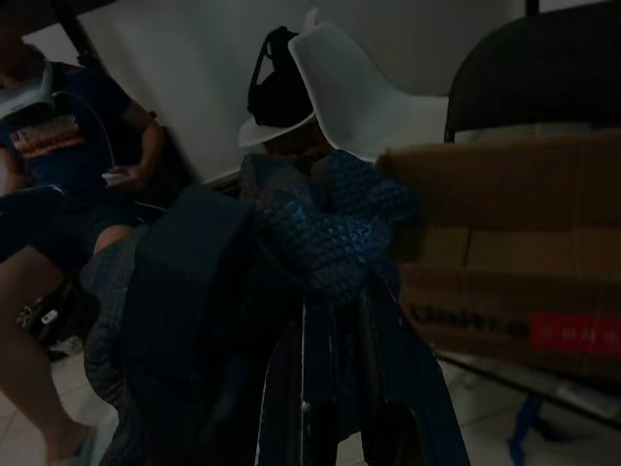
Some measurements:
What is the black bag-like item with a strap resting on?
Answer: It is resting on the white chair.
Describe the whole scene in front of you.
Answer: It is a dim room with a pale wall and a light tiled floor, where a person in shorts and a dark T-shirt sits on the left. Dark blue-green textured fabric is bunched up in the middle, just beyond the dark gripper jaws. On the right are an open cardboard box, a white chair and a black chair back.
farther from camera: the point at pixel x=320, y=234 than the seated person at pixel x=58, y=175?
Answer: No.
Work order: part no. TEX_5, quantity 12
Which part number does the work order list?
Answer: TEX_5
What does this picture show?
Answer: A gripper's dark jaws reach toward bunched dark fabric in a dimly lit room with chairs, an open cardboard box and someone sitting nearby.
